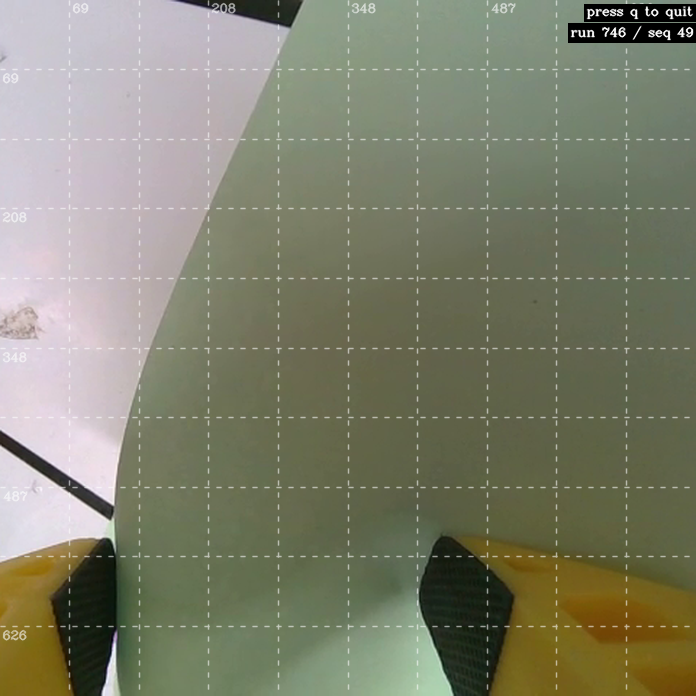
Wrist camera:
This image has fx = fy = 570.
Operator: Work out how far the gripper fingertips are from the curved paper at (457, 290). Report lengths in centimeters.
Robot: 5.1 centimetres
